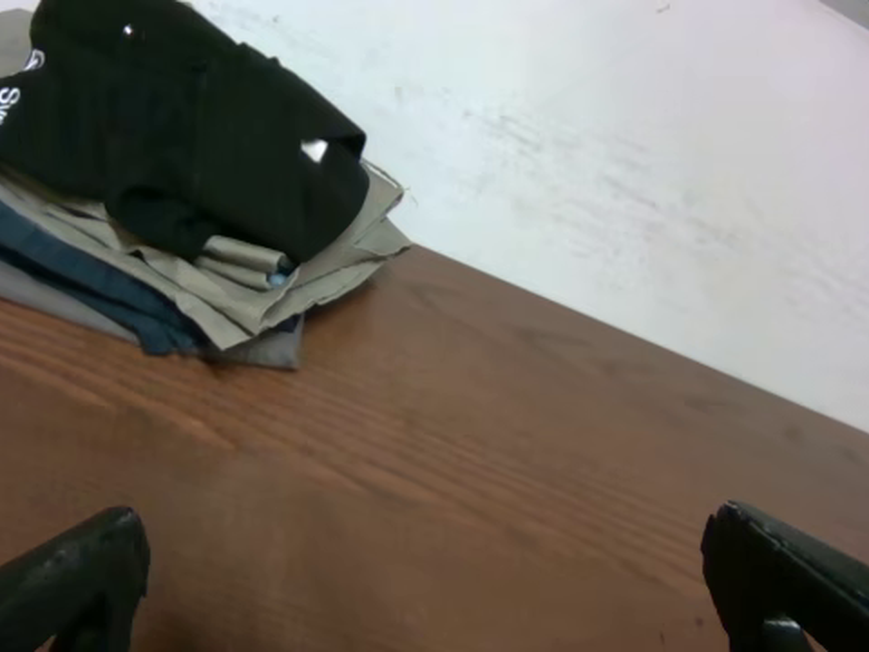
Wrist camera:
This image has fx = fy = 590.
### how much to nudge the hand left or right for the black garment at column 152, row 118
[centimeters] Return JSON. Use signs: + is right.
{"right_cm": -15.4}

### Please tell me how far I should go up or down in the tool frame to center on the black garment. [centimeters] Return JSON. Positive means up.
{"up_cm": 3.3}

### How far ahead of the fingertips is the black garment, measured along the gripper's pointing direction, in centimeters? Return JSON.
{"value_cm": 27.5}

